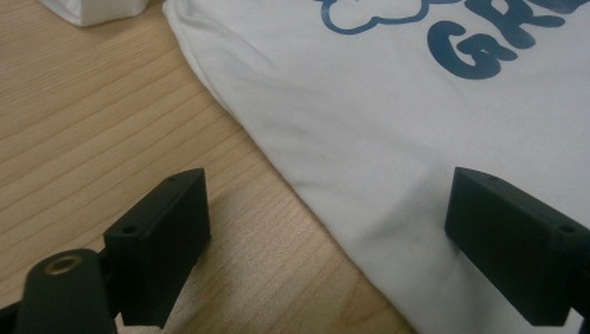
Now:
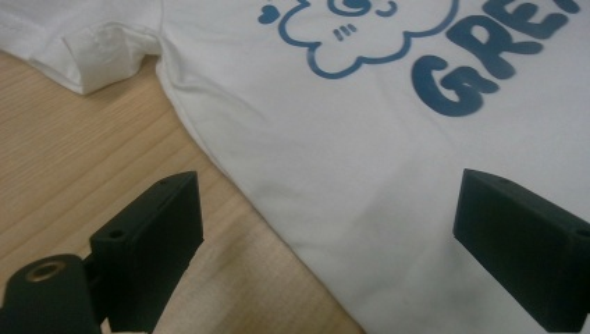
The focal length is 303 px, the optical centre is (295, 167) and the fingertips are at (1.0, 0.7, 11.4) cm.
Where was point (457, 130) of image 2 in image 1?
[472, 91]
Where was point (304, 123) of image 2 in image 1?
[312, 71]
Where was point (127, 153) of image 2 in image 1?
[120, 88]
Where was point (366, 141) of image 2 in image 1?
[377, 94]
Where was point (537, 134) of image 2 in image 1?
[556, 102]
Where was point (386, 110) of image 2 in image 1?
[399, 67]
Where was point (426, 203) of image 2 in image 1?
[437, 157]
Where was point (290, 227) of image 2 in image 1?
[292, 165]
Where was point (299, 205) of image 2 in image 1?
[304, 145]
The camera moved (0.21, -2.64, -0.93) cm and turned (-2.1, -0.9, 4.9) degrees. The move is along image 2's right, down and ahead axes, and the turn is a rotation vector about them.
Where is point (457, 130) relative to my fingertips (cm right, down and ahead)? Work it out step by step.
Match in image 1: (472, 91)
Lens distortion: small
Without the rotation = (472, 91) rotated by (2.1, 0.9, -4.9) degrees = (473, 63)
Shift in y = 63 - 130 = -67 px
Pixels from centre = 63 - 167 = -104 px
Depth = (focal length * move down - pixels from centre * move ahead) / shift = (303 * (-2.64) - (-104) * (-0.93)) / (-67) = (-799.92 - 96.72) / (-67) = -896.64 / (-67) = 13.4 cm
Right of the camera = (x - centre x) * depth / focal length = (457 - 295) * 13.4 / 303 = 7.2 cm
Down from the camera = (y - centre y) * depth / focal length = (130 - 167) * 13.4 / 303 = -1.6 cm
Offset = (right, down, depth) - fingertips = (7.2, -1.6, 13.4) - (1.0, 0.7, 11.4) = (6.2, -2.3, 2.0) cm
Is that point where the fingertips would close? no
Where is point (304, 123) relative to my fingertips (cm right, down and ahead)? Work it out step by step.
Match in image 1: (312, 71)
Lens distortion: small
Without the rotation = (312, 71) rotated by (2.1, 0.9, -4.9) degrees = (308, 57)
Shift in y = 57 - 123 = -66 px
Pixels from centre = 57 - 167 = -110 px
Depth = (focal length * move down - pixels from centre * move ahead) / shift = (303 * (-2.64) - (-110) * (-0.93)) / (-66) = (-799.92 - 102.3) / (-66) = -902.22 / (-66) = 13.7 cm
Right of the camera = (x - centre x) * depth / focal length = (304 - 295) * 13.7 / 303 = 0.4 cm
Down from the camera = (y - centre y) * depth / focal length = (123 - 167) * 13.7 / 303 = -2.0 cm
Offset = (right, down, depth) - fingertips = (0.4, -2.0, 13.7) - (1.0, 0.7, 11.4) = (-0.6, -2.7, 2.3) cm
Is that point where the fingertips would close? no
